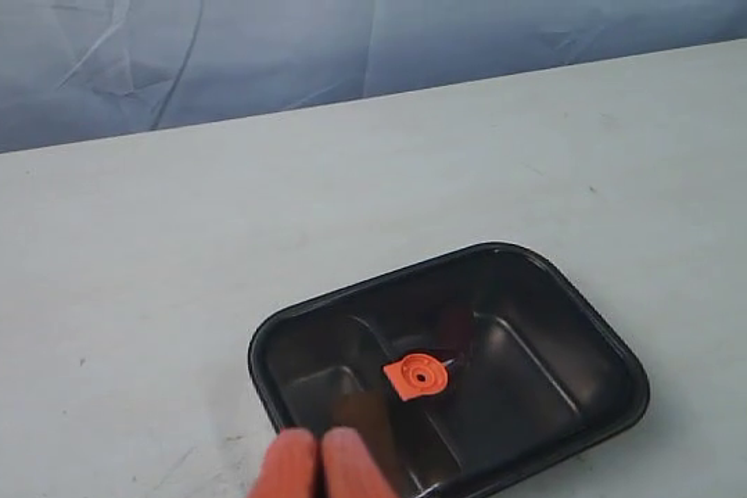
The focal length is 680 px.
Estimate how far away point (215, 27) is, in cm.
63.5
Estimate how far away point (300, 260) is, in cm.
54.0
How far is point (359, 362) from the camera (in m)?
0.458
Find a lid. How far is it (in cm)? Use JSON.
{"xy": [535, 376], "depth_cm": 48.1}
